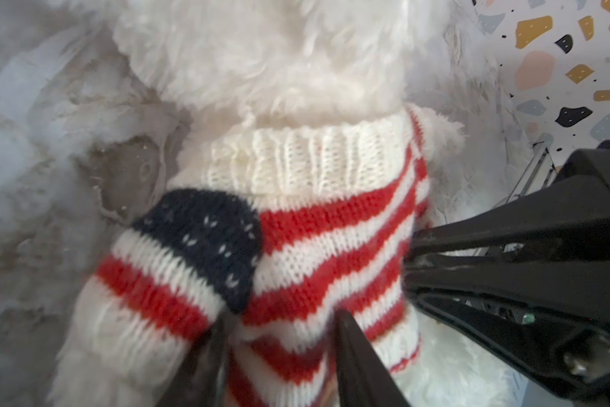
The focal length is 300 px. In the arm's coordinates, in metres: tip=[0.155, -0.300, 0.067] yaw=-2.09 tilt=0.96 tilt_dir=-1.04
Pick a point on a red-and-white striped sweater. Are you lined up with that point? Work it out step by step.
Red-and-white striped sweater: pixel (275, 236)
Spot straight below the gripper: (278, 336)
Error right in the picture ≈ -0.014 m
Error up in the picture ≈ 0.027 m
Picture right, in the arm's axes = (cos(yaw), sin(yaw)) = (cos(-2.09), sin(-2.09)) = (-0.496, -0.868)
Picture up, in the arm's axes = (-sin(yaw), cos(yaw)) = (0.868, -0.496)
Move = error right × picture right + error up × picture up = -0.014 × (-0.496, -0.868) + 0.027 × (0.868, -0.496) = (0.030, -0.001) m
Goal = tip + move = (0.155, -0.300) + (0.030, -0.001) = (0.185, -0.301) m
Length of the move = √(0.030² + (-0.001)²) = 0.030 m
Lined up (within 0.02 m)? 0.030 ≥ 0.02, so no
